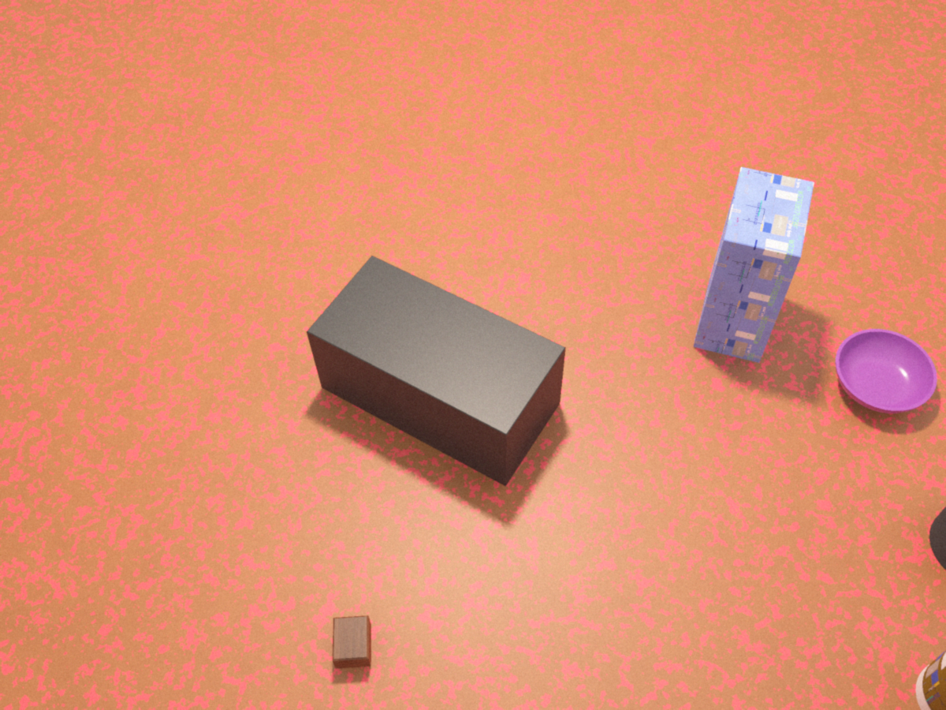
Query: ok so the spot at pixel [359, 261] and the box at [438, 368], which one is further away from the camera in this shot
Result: The spot at pixel [359, 261]
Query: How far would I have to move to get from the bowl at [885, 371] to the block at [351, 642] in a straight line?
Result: About 569 mm
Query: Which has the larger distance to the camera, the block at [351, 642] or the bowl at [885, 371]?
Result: The bowl
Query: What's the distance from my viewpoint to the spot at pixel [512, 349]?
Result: About 876 mm
